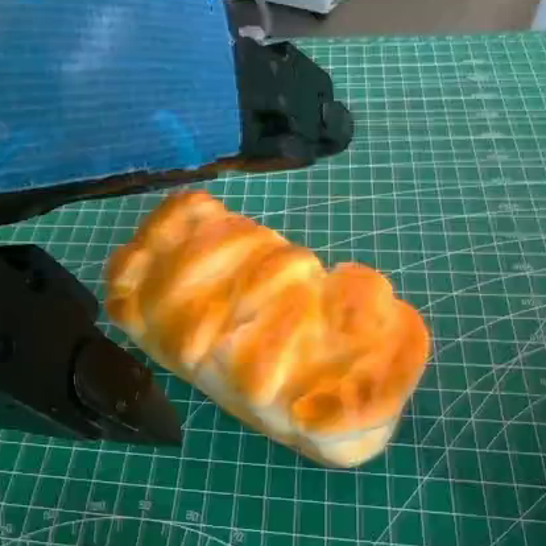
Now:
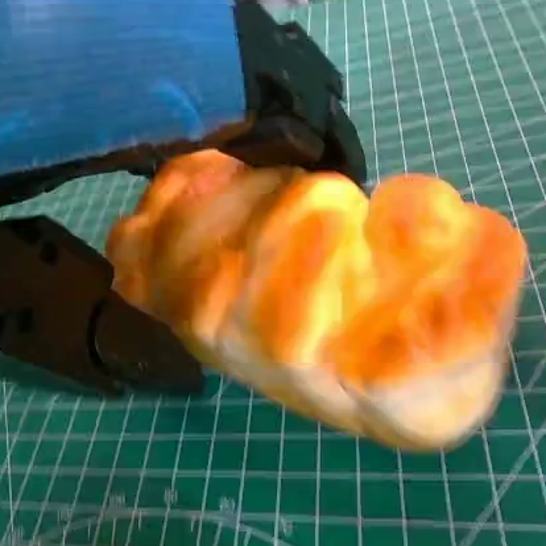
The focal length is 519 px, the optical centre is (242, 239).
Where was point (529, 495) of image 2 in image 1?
[411, 522]
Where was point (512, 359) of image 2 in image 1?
[412, 420]
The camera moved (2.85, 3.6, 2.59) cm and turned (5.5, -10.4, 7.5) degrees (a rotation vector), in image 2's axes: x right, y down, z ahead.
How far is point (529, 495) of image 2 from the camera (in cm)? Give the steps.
Same point in image 1: (411, 522)
Lens distortion: small
Corrected for the turn = (411, 522) rotated by (-5.5, 10.4, -7.5) degrees = (584, 585)
Parallax in y = 585 - 495 = 90 px
Pixels from centre = 585 - 239 = 346 px
Depth = (focal length * move down - pixels from centre * move ahead) / parallax = (519 * 3.6 - 346 * 2.59) / 90 = (1868.4 - 896.14) / 90 = 972.26 / 90 = 10.8 cm
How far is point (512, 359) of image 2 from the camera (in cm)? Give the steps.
Same point in image 1: (412, 420)
Lens distortion: small
Corrected for the turn = (412, 420) rotated by (-5.5, 10.4, -7.5) degrees = (563, 463)
Parallax in y = 463 - 359 = 104 px
Pixels from centre = 463 - 239 = 224 px
Depth = (focal length * move down - pixels from centre * move ahead) / parallax = (519 * 3.6 - 224 * 2.59) / 104 = (1868.4 - 580.16) / 104 = 1288.24 / 104 = 12.4 cm
